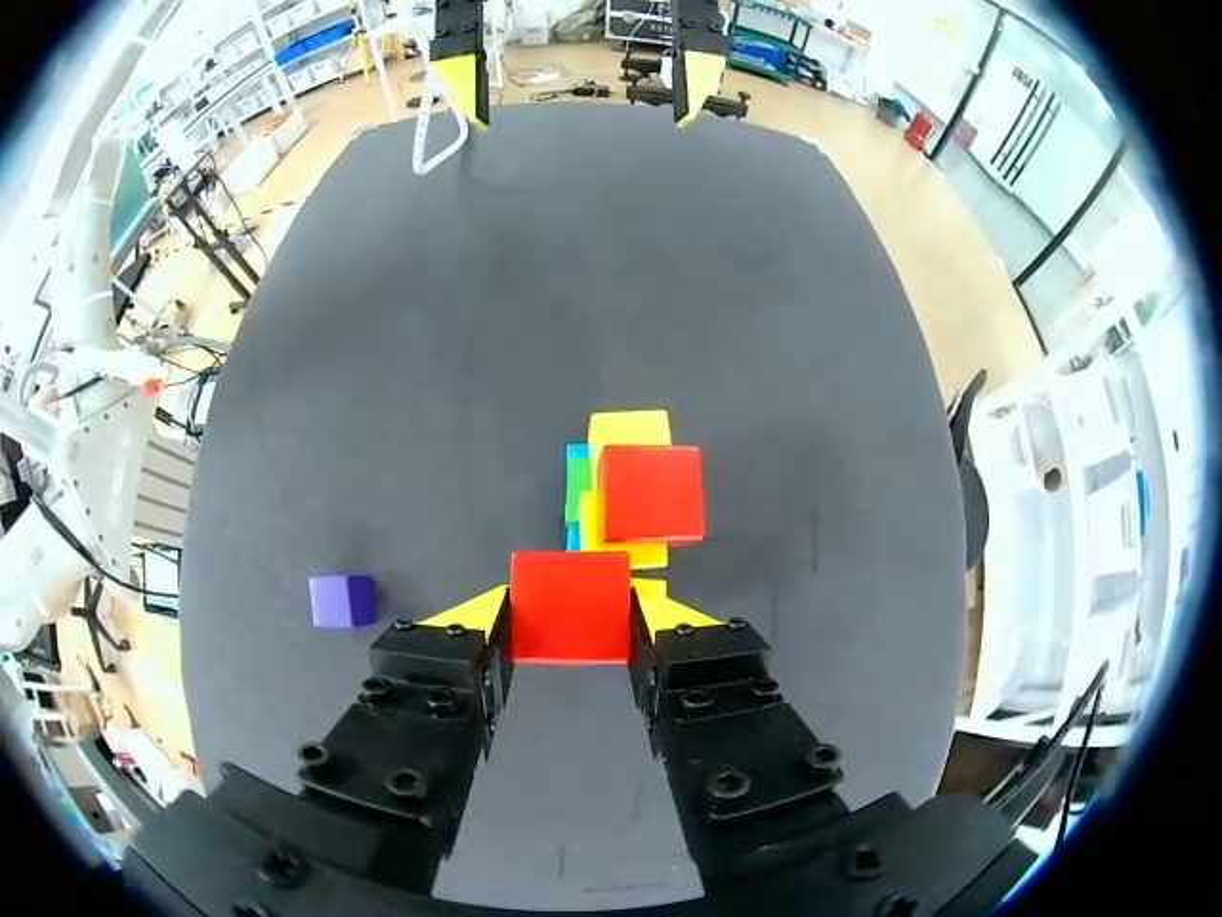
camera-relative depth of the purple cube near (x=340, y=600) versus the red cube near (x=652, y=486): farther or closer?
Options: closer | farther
farther
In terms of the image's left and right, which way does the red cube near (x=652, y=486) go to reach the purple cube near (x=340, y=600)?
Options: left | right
left
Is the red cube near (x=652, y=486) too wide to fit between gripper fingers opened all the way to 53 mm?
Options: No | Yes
No
